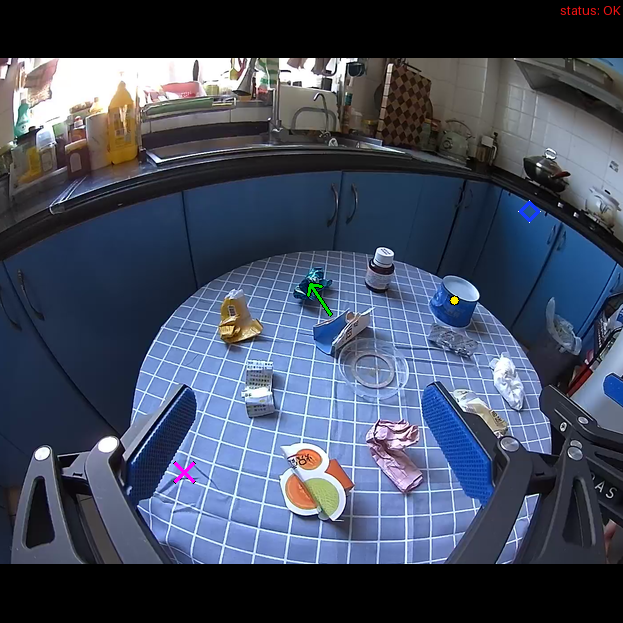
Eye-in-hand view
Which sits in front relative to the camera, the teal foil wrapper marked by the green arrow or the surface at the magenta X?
The surface at the magenta X.
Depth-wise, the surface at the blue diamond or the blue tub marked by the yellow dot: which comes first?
The blue tub marked by the yellow dot.
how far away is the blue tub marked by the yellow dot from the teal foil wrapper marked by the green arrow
22.6cm.
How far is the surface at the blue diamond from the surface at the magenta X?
161.2cm.
